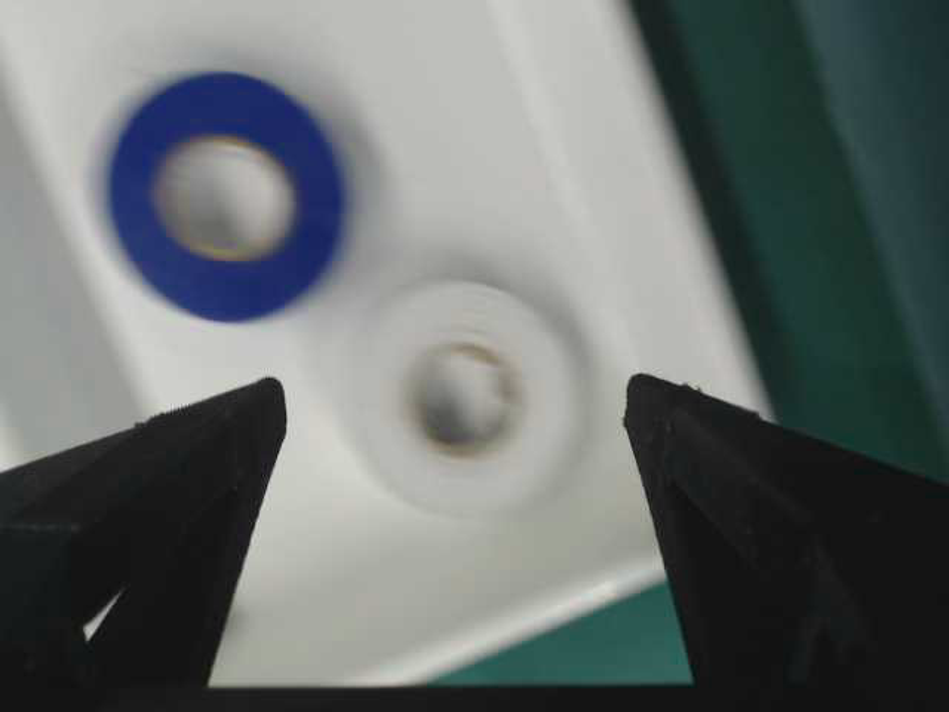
the white tape roll, width
Use a full sentence.
The white tape roll has a width of 7.2 cm.

Depth estimate for the white tape roll, please. Use a full sentence.
The z-distance from the camera to the white tape roll is 31.2 cm.

